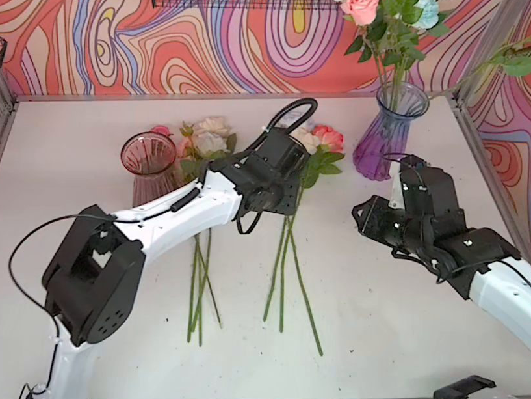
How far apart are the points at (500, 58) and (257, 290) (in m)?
0.589
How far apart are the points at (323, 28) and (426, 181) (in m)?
0.603
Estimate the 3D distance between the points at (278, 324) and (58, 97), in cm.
80.7
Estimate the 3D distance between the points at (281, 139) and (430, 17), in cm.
38.8
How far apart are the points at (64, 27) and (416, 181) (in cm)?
85.3
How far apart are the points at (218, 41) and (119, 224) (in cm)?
72.4
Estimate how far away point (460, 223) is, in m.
0.630
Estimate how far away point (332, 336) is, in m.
0.860
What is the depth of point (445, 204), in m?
0.625
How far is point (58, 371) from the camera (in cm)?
57.6
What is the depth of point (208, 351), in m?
0.841
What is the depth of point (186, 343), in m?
0.848
